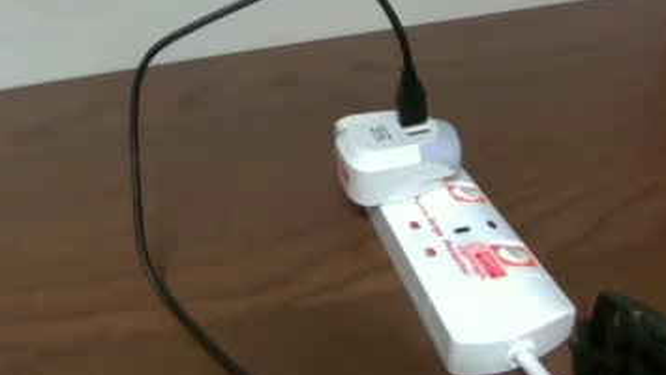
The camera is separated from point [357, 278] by 341 millimeters.
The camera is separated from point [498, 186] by 408 millimeters.
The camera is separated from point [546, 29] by 612 millimeters.
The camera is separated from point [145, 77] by 560 millimeters.
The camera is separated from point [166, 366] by 295 millimeters.
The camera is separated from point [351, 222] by 380 millimeters.
